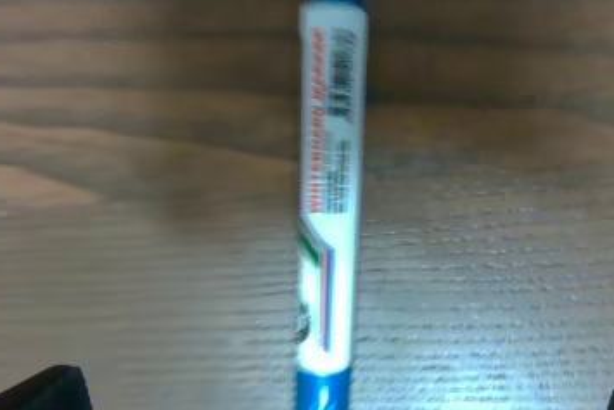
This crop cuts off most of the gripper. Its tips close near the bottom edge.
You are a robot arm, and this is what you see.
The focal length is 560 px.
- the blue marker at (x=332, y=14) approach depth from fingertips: 67 millimetres
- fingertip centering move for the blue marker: 2 millimetres to the left, 53 millimetres up
